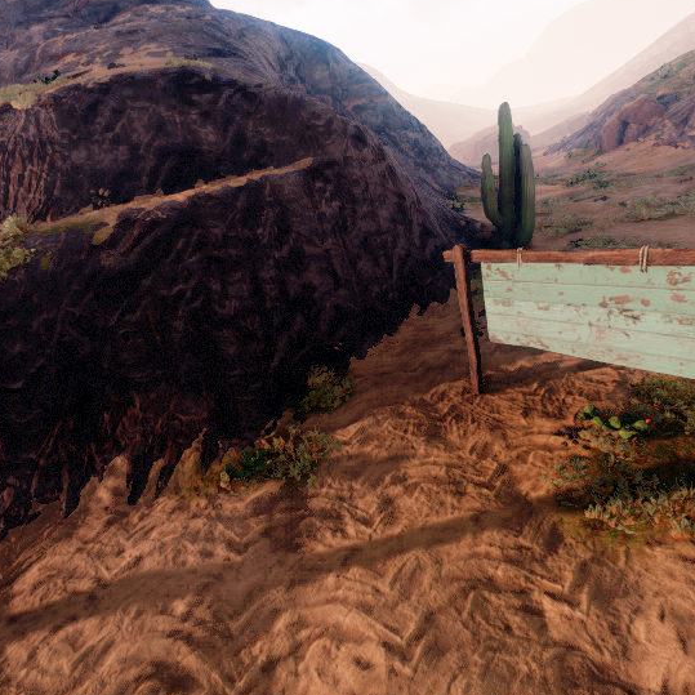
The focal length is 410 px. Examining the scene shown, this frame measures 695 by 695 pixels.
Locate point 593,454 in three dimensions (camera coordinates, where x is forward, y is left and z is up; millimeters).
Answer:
(4671, -2793, -1215)

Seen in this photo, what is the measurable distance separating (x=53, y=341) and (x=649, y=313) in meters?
7.84

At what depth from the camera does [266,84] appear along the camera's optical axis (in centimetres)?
1195

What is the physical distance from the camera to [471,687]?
291 centimetres

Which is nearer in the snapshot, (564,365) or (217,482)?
(217,482)

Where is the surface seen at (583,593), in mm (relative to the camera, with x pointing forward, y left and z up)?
(3329, -1914, -1999)

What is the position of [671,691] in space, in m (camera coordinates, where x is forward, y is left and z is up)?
(2.68, -2.12, -2.25)

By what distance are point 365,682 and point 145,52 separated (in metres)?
19.6

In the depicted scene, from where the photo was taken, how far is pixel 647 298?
4085 mm

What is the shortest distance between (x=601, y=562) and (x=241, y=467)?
13.4ft

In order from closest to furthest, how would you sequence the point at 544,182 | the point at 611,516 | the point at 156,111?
the point at 611,516 < the point at 156,111 < the point at 544,182

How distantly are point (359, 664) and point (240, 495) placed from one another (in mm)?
2468

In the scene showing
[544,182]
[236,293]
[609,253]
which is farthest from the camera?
[544,182]

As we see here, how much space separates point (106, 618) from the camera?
3888 millimetres

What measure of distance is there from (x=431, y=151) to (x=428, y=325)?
74.2 feet

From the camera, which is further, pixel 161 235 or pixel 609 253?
pixel 161 235

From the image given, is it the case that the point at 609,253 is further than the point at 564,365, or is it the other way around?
the point at 564,365

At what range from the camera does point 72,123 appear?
31.2ft

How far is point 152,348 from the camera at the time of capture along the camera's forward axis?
6.51 m

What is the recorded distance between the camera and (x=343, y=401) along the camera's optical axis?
684 centimetres

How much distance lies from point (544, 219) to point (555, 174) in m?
14.5

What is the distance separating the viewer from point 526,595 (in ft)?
11.2

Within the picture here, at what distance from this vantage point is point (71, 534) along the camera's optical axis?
5.09 m
